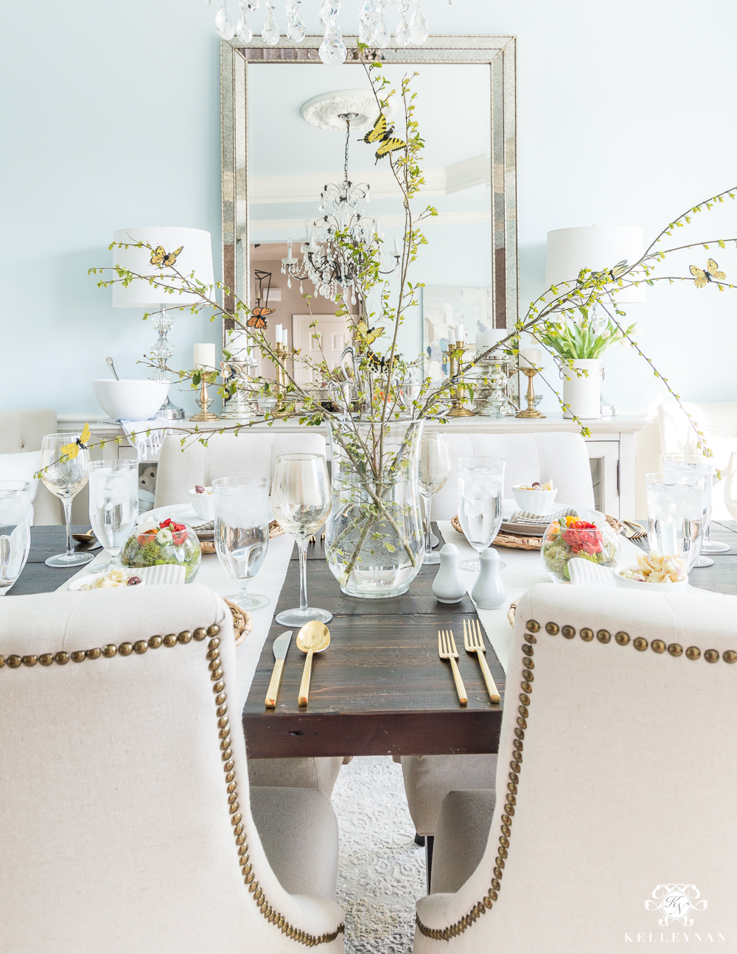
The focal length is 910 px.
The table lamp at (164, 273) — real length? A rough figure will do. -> 0.6 metres
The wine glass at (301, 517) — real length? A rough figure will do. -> 0.2 metres
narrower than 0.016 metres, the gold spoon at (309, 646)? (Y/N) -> N
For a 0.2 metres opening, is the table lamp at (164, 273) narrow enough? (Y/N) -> N
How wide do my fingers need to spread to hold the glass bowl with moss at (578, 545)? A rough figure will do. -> 0.1 metres
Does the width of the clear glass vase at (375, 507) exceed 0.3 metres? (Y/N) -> N
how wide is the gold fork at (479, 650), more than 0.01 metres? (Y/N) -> Y
